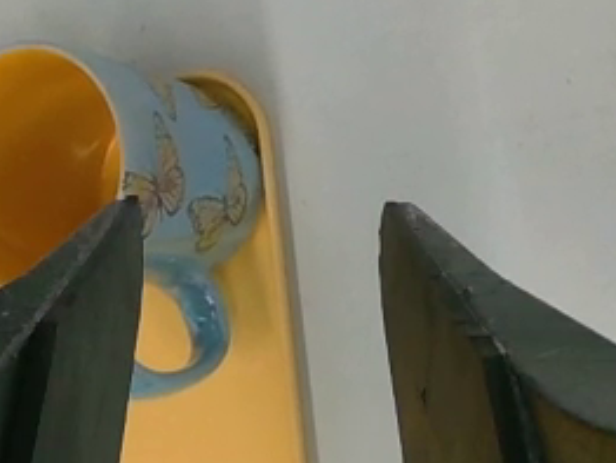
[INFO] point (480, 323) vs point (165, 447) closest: Point (480, 323).
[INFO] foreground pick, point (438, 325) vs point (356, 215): Point (438, 325).
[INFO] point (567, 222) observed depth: 35 centimeters.
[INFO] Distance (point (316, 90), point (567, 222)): 12 centimeters.
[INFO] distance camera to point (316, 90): 39 centimeters.
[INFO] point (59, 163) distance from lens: 38 centimeters.
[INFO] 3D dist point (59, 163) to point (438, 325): 30 centimeters.
